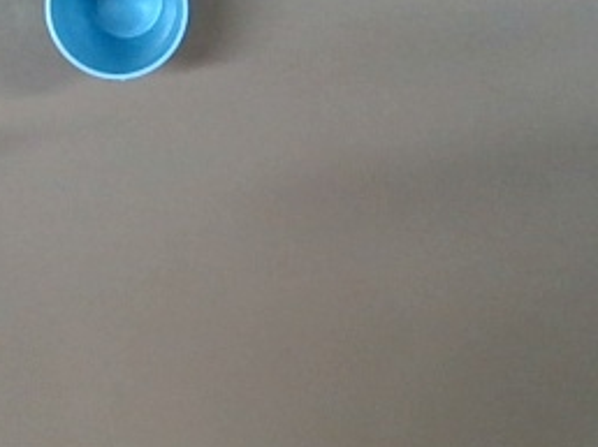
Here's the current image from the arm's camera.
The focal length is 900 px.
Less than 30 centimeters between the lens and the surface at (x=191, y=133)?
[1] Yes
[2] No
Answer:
[2] No
